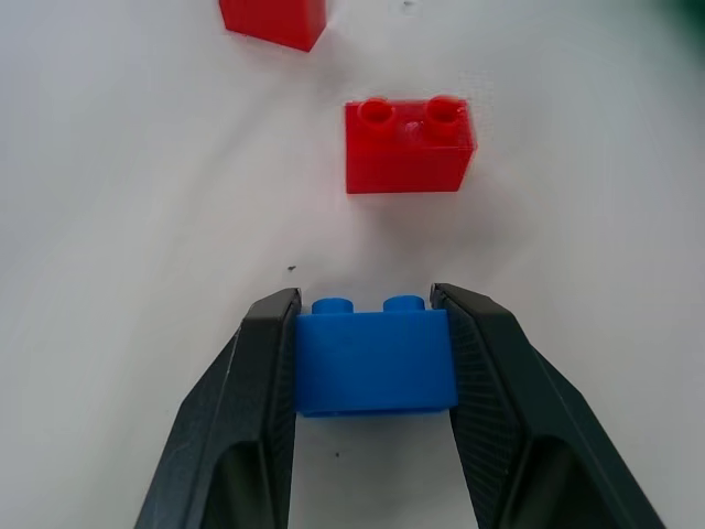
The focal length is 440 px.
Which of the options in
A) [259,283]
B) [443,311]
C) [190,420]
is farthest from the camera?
[259,283]

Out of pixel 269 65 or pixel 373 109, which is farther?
pixel 269 65

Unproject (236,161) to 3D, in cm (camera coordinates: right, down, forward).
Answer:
(-3.3, -3.0, 13.0)

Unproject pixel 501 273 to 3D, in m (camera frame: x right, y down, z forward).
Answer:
(0.041, 0.003, 0.113)

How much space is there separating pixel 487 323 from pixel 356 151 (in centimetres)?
5.4

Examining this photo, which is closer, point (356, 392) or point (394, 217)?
point (356, 392)

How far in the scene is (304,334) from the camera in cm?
8.4

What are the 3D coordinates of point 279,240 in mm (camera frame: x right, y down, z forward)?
(-18, -6, 119)

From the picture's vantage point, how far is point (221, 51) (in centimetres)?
15.1

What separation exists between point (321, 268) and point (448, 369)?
46mm

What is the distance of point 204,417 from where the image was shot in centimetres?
6.2

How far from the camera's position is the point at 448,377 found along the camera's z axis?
81 millimetres

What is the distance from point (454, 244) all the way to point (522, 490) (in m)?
0.066

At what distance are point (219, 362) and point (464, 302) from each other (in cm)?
4.5

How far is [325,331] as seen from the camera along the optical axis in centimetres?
8.4

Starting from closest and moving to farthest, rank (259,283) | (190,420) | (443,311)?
(190,420) → (443,311) → (259,283)

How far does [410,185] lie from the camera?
0.392ft

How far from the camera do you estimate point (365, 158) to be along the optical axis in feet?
0.354

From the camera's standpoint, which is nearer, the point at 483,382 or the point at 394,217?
the point at 483,382

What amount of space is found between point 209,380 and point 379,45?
0.422 feet

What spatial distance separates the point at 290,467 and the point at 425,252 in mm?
64

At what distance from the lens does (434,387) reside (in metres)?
0.081

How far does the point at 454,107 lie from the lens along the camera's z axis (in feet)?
0.346
